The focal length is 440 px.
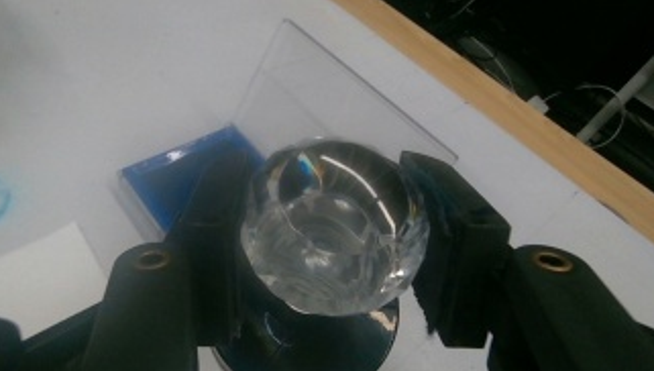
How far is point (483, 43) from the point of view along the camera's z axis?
1880 mm

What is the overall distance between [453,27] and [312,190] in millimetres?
1905

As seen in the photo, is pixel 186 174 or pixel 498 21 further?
pixel 498 21

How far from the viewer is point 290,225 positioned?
8.8 centimetres

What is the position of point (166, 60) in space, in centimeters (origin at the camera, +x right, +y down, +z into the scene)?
(-13.5, -10.5, 35.8)

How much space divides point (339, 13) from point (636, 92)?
1380mm

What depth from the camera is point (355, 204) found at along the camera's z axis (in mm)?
90

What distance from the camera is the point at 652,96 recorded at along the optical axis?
1.441 metres

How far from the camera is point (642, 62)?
56.23 inches

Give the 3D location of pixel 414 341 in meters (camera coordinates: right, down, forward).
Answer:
(0.049, 0.088, 0.257)

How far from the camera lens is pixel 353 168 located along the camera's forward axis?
93 millimetres

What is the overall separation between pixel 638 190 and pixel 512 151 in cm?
14.0

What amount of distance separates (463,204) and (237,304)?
0.153ft

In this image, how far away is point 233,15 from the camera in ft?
1.392

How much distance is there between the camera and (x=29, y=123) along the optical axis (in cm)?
28.2

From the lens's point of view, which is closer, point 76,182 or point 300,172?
point 300,172

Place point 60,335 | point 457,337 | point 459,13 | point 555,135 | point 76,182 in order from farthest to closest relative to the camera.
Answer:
point 459,13, point 555,135, point 76,182, point 457,337, point 60,335
